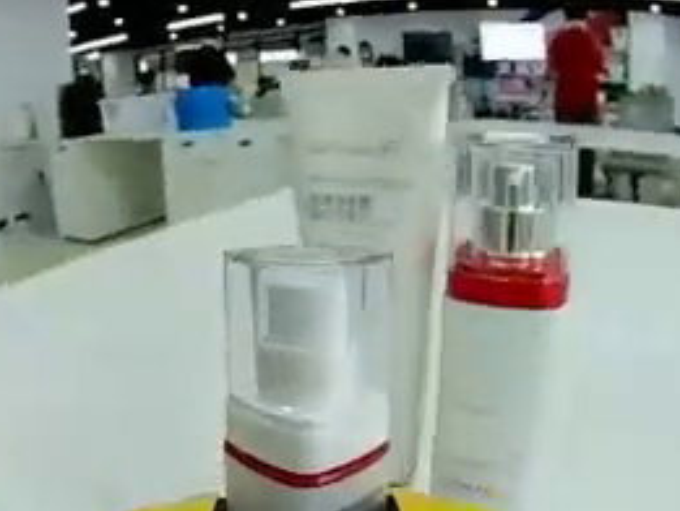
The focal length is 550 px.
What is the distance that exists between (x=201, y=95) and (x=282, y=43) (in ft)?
8.543

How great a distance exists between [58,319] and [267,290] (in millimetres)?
445

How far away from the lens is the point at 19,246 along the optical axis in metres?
3.514

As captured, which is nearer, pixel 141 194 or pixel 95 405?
pixel 95 405

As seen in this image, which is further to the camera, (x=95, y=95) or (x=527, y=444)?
(x=95, y=95)

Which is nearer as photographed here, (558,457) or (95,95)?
(558,457)

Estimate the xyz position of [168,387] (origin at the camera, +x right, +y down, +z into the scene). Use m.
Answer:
(-0.114, 0.088, 0.349)

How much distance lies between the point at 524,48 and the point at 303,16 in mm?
2271

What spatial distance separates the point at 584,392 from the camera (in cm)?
32.5

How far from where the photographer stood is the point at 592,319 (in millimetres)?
438

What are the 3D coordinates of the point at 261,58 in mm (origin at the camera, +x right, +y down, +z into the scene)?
(-765, -1976, 5249)

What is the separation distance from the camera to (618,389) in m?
0.325

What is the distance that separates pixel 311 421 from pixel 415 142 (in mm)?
105

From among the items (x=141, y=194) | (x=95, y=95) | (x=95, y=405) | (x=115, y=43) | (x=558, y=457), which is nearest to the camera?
(x=558, y=457)

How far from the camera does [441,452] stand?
0.175 metres

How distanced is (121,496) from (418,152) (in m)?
0.212

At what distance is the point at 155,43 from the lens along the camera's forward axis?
17.081 ft

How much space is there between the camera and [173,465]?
267mm

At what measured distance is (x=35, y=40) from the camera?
396.8cm

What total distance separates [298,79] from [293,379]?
0.124 metres

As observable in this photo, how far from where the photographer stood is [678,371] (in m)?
0.338

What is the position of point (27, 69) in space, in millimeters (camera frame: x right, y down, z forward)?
(-2638, -1606, 3966)

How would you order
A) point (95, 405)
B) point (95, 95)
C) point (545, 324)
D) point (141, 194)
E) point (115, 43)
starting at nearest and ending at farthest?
point (545, 324) < point (95, 405) < point (95, 95) < point (141, 194) < point (115, 43)
